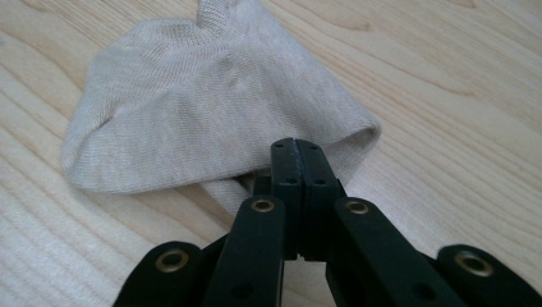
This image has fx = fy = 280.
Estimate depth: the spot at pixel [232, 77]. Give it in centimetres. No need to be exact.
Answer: About 10 centimetres
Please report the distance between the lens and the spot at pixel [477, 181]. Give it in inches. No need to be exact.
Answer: About 5 inches
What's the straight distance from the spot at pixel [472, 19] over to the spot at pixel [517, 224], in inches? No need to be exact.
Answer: About 5 inches
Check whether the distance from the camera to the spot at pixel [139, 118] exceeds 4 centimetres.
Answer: Yes
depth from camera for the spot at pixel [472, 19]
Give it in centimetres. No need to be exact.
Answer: About 16 centimetres
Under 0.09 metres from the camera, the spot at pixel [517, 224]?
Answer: No
